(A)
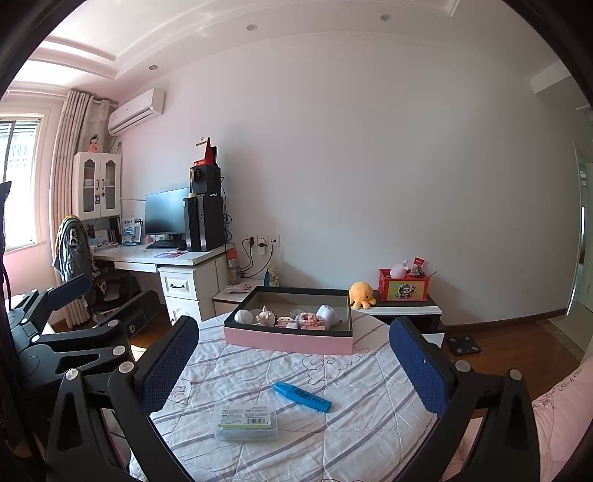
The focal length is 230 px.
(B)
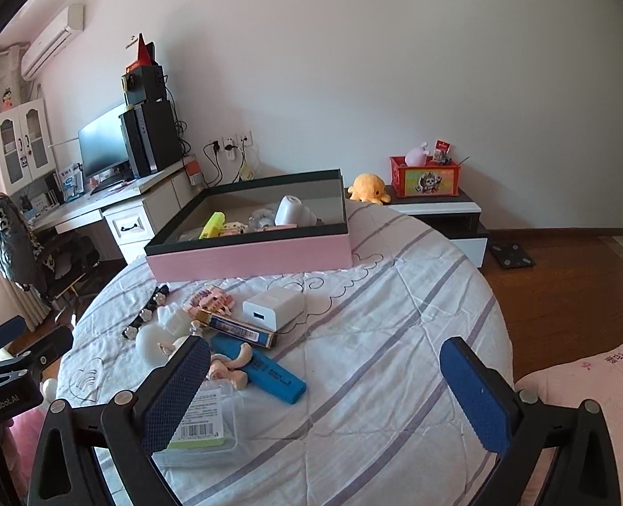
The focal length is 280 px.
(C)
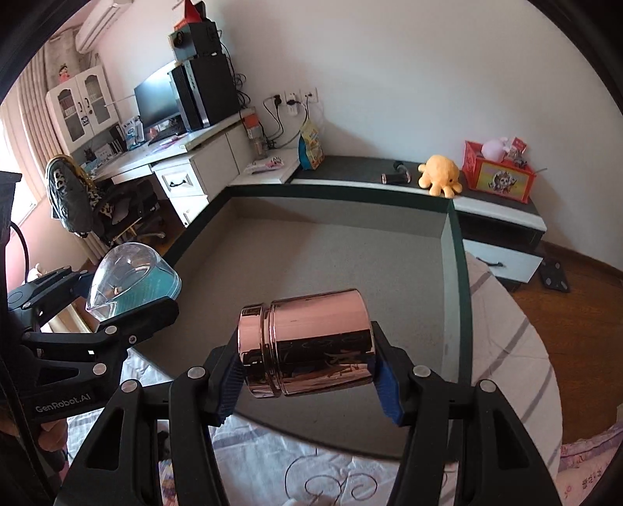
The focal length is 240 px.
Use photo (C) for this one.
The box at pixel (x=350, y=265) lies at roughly 0.243 m from the camera.
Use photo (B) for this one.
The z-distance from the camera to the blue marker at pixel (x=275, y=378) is 0.198 m.
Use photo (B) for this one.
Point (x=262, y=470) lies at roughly 0.139 m from the camera.
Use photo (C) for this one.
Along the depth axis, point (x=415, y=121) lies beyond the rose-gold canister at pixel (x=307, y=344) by 0.799 m.
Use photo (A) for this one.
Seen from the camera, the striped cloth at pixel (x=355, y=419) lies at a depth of 0.265 m.
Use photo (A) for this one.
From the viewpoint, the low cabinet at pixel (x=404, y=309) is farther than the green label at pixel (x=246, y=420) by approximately 1.004 m.
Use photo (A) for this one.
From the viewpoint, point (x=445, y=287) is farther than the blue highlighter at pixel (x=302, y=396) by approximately 1.157 m.
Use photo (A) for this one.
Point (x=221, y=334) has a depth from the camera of 0.522 m.
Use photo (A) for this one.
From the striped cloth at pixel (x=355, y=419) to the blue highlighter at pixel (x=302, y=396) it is 0.093 m.
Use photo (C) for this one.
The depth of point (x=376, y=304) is 0.208 m.
